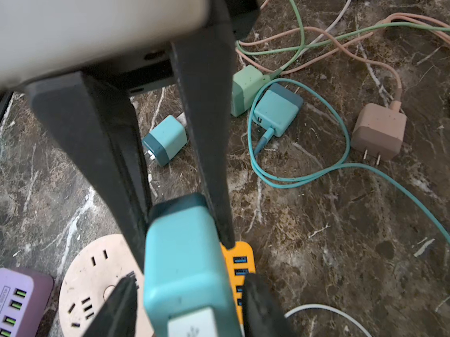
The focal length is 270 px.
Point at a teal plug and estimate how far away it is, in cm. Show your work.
Pixel: (277, 108)
Edge pixels: (254, 109), (284, 130)
Span in the image = sqrt((284 - 254)^2 + (130 - 109)^2) = 37 px
Real span ≈ 4.0 cm
Depth = focal length * real span / span in the image = 270 * 4.0 / 37 = 29.2 cm
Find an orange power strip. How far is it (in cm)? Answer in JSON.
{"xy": [240, 262], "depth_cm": 24.5}
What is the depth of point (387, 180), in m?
0.28
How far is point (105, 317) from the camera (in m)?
0.07
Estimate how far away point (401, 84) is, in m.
0.31
